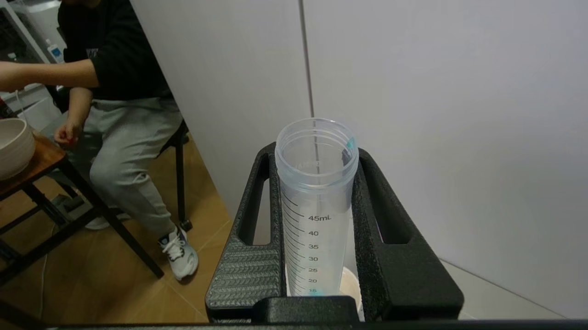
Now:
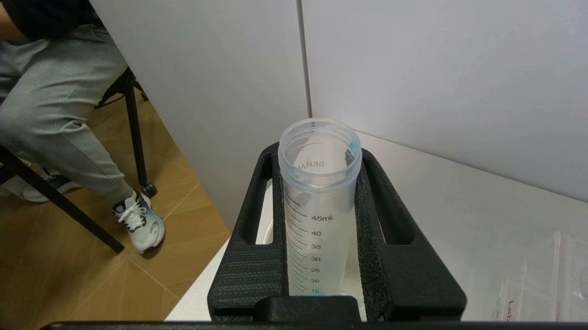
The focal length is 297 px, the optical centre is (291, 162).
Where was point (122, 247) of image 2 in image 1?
[162, 273]
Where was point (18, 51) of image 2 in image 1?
[102, 116]
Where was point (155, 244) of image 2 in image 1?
[191, 272]
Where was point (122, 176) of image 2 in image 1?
[169, 215]
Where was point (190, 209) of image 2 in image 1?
[220, 243]
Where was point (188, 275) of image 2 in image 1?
hidden
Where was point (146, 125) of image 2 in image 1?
[184, 165]
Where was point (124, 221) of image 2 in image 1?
[167, 251]
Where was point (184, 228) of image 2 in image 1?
[215, 260]
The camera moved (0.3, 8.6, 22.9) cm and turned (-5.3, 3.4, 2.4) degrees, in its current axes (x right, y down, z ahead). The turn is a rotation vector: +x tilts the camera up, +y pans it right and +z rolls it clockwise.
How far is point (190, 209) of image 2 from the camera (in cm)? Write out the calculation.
In image 1: (220, 243)
Lens distortion: small
Corrected for the turn = (220, 243) rotated by (5.3, -3.4, -2.4) degrees = (206, 218)
Shift in x = 206 - 190 = 16 px
Pixels from centre = 206 - 291 = -85 px
Depth = (focal length · move right - pixels from centre · move ahead) / shift = (297 · 0.3 - (-85) · 22.9) / 16 = (89.1 - (-1946.5)) / 16 = 2035.6 / 16 = 127.2 cm
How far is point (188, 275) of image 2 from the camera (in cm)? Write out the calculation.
In image 1: hidden, so can't triangulate
Depth by eye ≈ 107.6 cm
